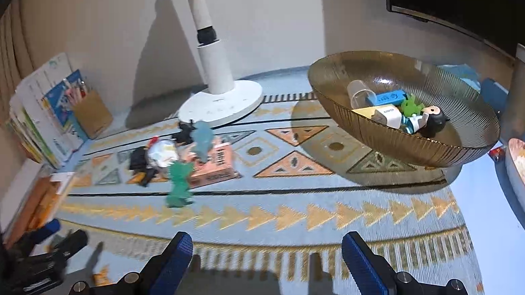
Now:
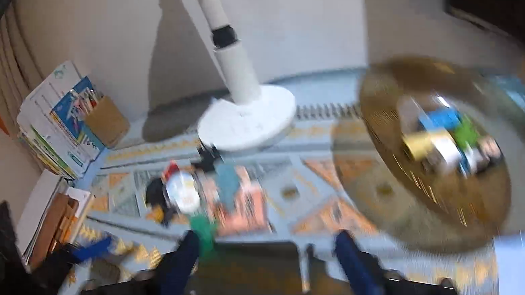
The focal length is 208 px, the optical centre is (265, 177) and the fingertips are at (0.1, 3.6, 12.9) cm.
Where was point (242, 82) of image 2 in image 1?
[219, 74]
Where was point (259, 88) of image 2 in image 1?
[233, 80]
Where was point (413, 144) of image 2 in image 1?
[361, 112]
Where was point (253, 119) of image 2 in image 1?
[226, 103]
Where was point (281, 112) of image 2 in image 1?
[250, 96]
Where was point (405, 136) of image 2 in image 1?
[354, 108]
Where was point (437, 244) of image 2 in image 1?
[388, 180]
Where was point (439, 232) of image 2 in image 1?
[388, 172]
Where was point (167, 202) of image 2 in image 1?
[148, 163]
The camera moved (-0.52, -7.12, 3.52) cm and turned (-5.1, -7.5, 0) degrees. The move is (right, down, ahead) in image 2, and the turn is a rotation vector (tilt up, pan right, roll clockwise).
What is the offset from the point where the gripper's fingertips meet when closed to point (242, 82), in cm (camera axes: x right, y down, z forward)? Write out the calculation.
Match in image 1: (219, 74)
Lens distortion: too large to triangulate
Depth: about 28.9 cm
Right of the camera: about -3.5 cm
Down from the camera: about -14.3 cm
From the fingertips = (right, down, depth) - fingertips = (-3.5, -14.3, 28.9) - (0.1, 3.6, 12.9) = (-3.6, -17.9, 16.0) cm
Between the fingers? no
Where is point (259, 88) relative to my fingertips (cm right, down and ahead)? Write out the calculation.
Match in image 1: (233, 80)
Lens distortion: too large to triangulate
Depth: about 31.4 cm
Right of the camera: about -0.9 cm
Down from the camera: about -14.4 cm
From the fingertips = (right, down, depth) - fingertips = (-0.9, -14.4, 31.4) - (0.1, 3.6, 12.9) = (-1.0, -18.0, 18.5) cm
Between the fingers? no
